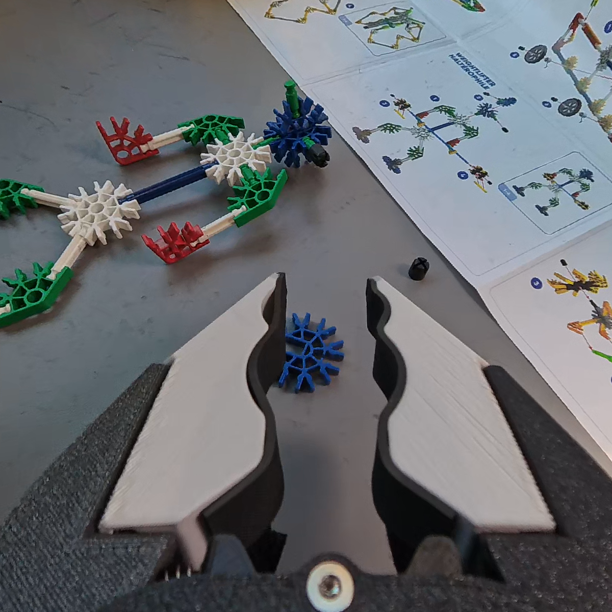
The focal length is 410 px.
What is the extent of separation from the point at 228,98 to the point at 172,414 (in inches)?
9.96

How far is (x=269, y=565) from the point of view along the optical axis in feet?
0.485

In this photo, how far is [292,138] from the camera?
0.755 feet

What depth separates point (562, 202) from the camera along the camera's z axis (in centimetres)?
24.8

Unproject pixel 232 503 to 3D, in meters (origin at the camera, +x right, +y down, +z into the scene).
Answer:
(-0.012, 0.032, 0.066)

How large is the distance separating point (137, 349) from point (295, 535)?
0.105m

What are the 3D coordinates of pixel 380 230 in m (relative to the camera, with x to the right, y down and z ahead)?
(0.043, -0.041, 0.231)

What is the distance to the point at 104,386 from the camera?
0.590 feet

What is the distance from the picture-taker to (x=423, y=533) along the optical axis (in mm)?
67

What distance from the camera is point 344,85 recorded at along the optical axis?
0.964ft

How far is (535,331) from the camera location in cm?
20.3

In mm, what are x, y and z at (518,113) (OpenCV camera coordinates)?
(150, -134, 288)

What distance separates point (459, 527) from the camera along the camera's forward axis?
2.38 inches

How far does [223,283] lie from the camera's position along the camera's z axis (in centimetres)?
20.9
